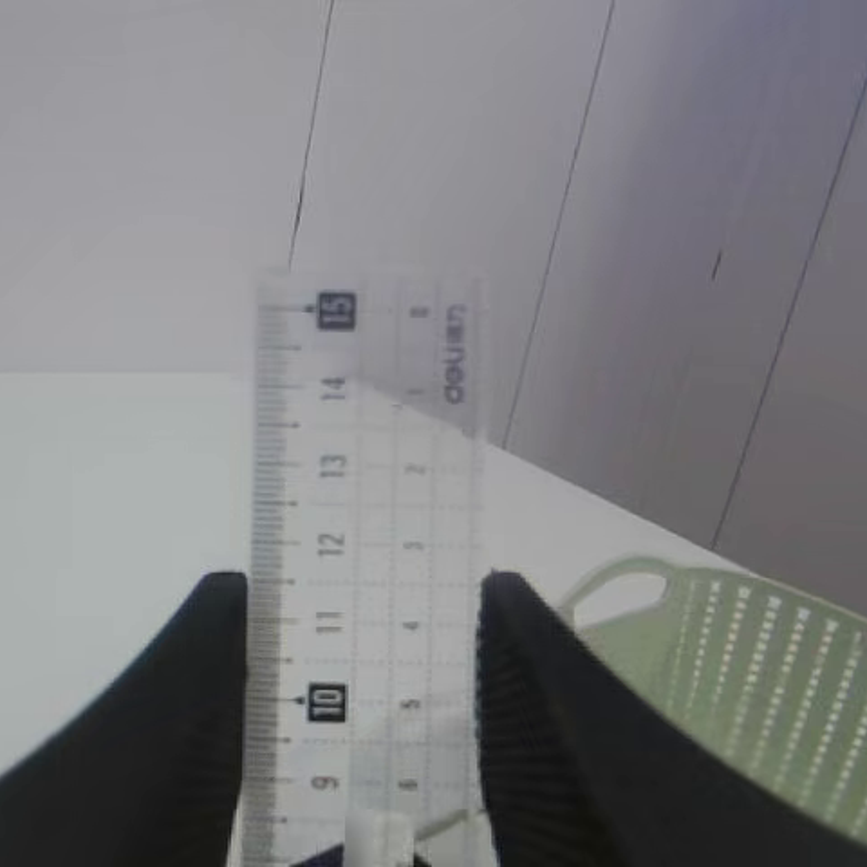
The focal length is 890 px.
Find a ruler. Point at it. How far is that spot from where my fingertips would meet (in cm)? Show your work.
Where the fingertips would meet: pixel (363, 637), depth ≈ 12.0 cm
Ruler: pixel (371, 392), depth ≈ 11.6 cm
Ahead = object depth - fingertip depth = 11.6 - 12.0 = -0.4 cm
Right of the fingertips ≈ 0.1 cm
Down from the fingertips ≈ -3.3 cm
Straight-line distance = √(ahead² + right² + down²) = √((-0.4)² + 0.1² + (-3.3)²) = 3.3 cm
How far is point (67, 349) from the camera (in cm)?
81.7
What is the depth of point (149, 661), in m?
0.093
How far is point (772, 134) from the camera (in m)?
1.320
